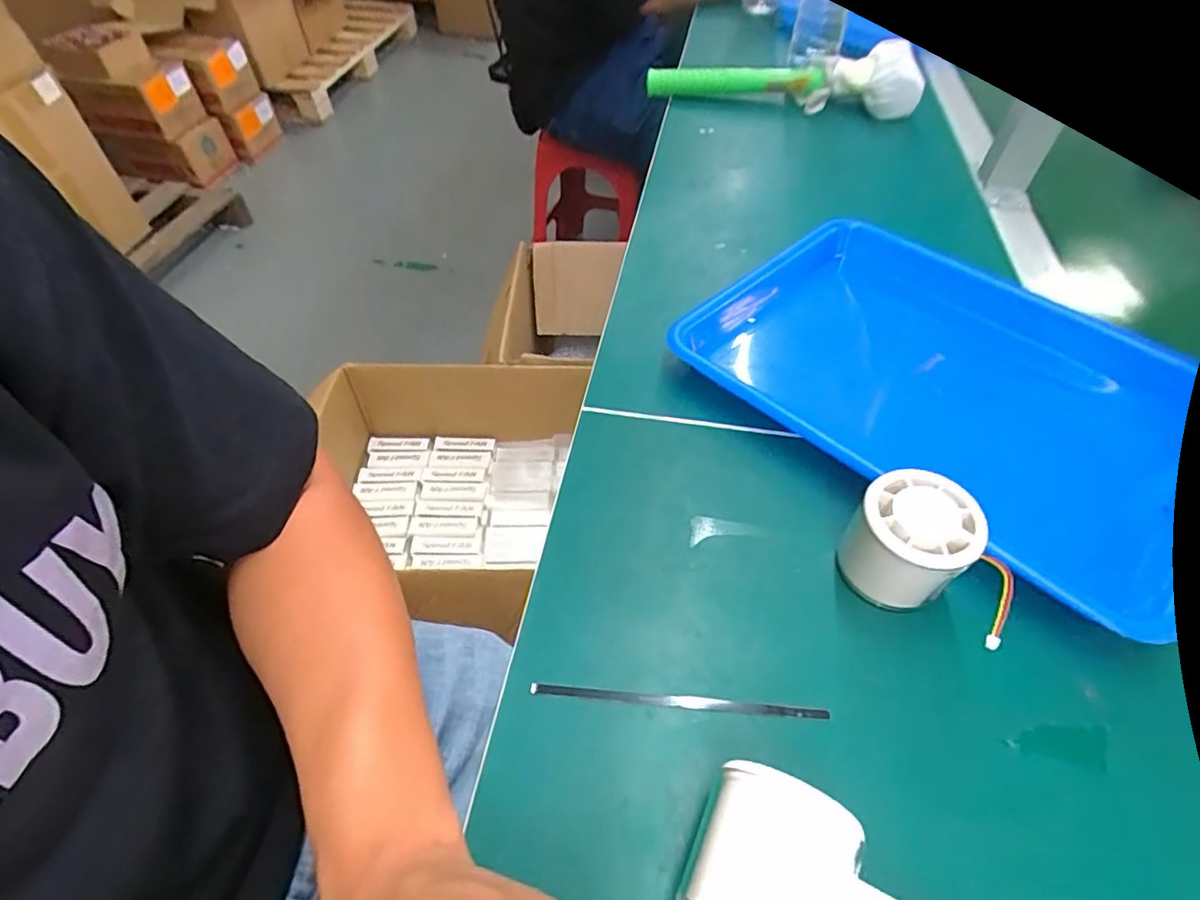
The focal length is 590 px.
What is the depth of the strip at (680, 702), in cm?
29.9
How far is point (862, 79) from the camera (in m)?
0.69
